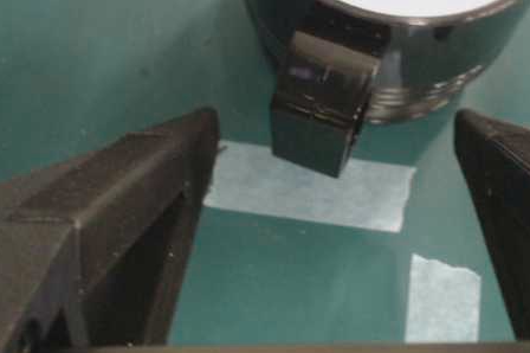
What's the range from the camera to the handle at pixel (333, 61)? 13.5 cm
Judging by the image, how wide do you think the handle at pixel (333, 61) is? 1.6 cm
